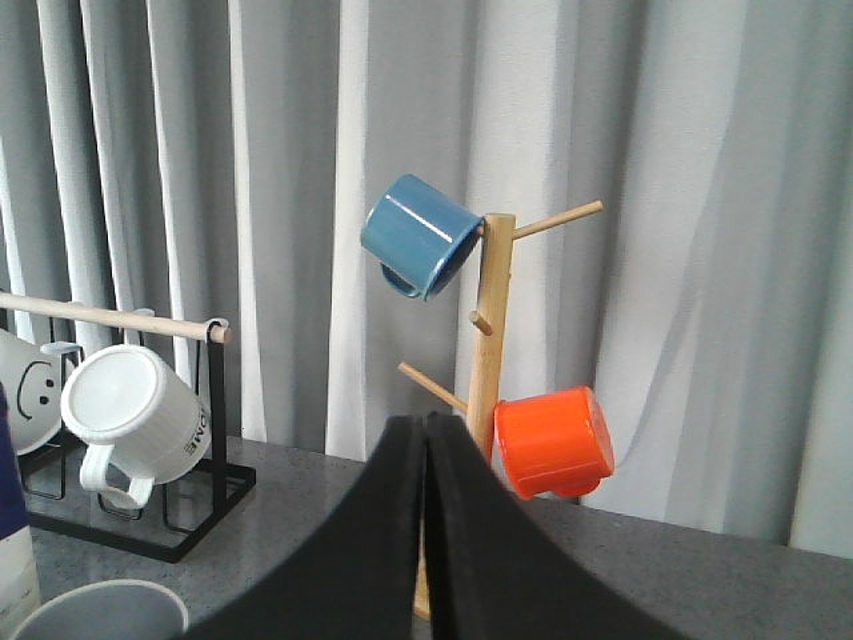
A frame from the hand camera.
Q1. width of the cup at column 421, row 236? Use a full sentence.
A1. The width across the cup at column 421, row 236 works out to 3.0 inches.

